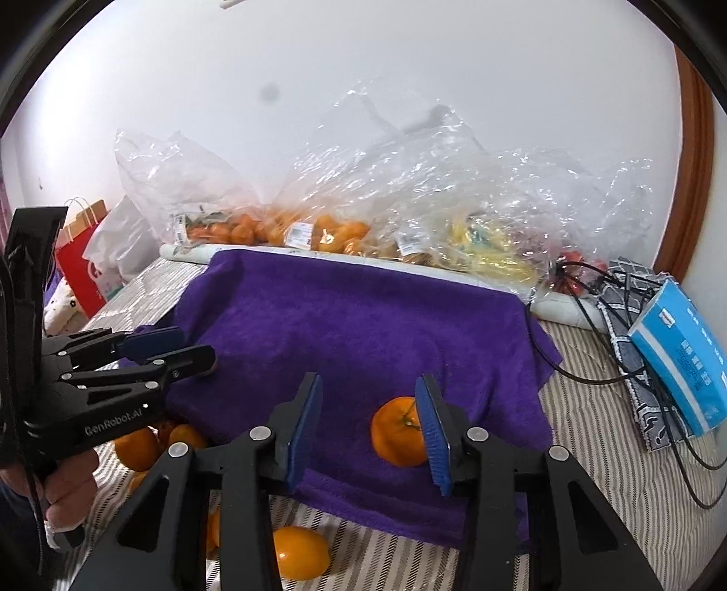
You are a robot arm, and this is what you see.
> Say the depth of the spot at pixel (437, 520). Give it in mm.
About 103 mm from the camera.
> What is the distance between the camera and the spot at pixel (415, 273), in mm?
Approximately 279 mm.
> What's the extra depth of the spot at pixel (483, 131) beyond the spot at pixel (217, 373), in mm?
The spot at pixel (483, 131) sits 89 mm further back.
> If I'm looking through this camera, how far away is the spot at pixel (292, 370), in mm?
I'd estimate 222 mm.
> I want to know how far the spot at pixel (485, 158) is from the camera. Give it in mm.
It's roughly 275 mm from the lens.
> The spot at pixel (221, 145) — depth, in mm?
Its depth is about 392 mm.
